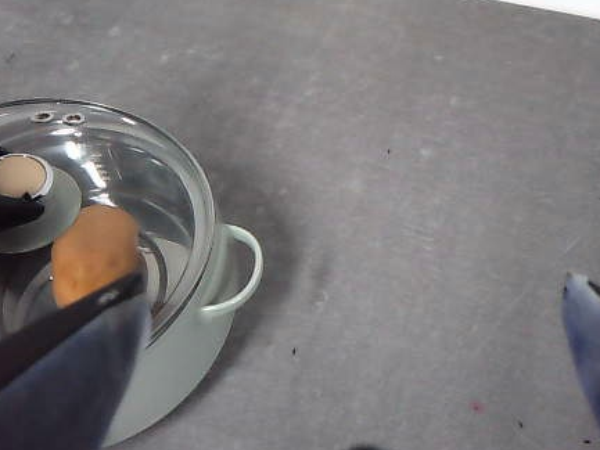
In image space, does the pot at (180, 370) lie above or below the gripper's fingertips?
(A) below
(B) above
(A) below

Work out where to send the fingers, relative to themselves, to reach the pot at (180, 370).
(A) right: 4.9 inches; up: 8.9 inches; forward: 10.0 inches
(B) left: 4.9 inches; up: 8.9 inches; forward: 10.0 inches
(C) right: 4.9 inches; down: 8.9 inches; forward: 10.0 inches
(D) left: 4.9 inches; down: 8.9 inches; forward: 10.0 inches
(D) left: 4.9 inches; down: 8.9 inches; forward: 10.0 inches

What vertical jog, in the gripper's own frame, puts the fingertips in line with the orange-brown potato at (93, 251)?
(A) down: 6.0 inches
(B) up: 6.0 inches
(A) down: 6.0 inches

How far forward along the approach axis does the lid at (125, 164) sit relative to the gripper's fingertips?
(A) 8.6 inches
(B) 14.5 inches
(B) 14.5 inches

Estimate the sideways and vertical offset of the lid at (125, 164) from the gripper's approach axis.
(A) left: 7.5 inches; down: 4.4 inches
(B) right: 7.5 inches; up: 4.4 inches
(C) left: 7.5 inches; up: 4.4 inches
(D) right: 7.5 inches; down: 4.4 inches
(A) left: 7.5 inches; down: 4.4 inches

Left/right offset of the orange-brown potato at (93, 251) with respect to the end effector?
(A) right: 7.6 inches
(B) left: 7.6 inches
(B) left: 7.6 inches

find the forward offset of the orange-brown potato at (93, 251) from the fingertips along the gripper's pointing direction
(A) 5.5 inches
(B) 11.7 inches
(B) 11.7 inches

